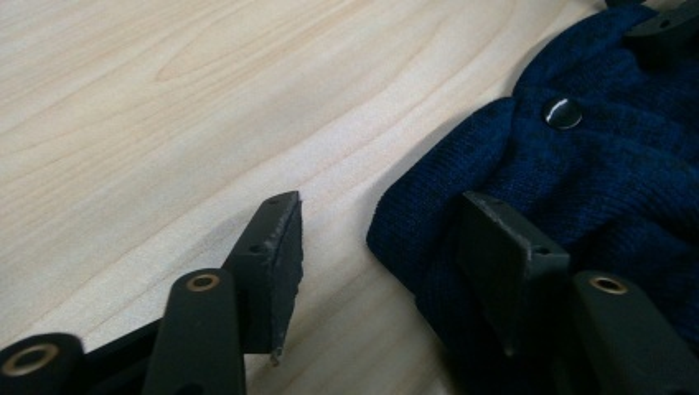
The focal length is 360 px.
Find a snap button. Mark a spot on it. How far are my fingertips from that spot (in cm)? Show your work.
Where the fingertips would meet: at (380, 221), depth ≈ 11.4 cm
Snap button: at (564, 114), depth ≈ 10.6 cm
Forward = object depth − fingertip depth = 10.6 − 11.4 = -0.8 cm
Right of the fingertips ≈ 5.4 cm
Down from the fingertips ≈ -3.2 cm
Distance = √(forward² + right² + down²) = √((-0.8)² + 5.4² + (-3.2)²) = 6.3 cm
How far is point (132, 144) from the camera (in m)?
0.121
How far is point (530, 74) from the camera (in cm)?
12.8
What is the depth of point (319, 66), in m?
0.140
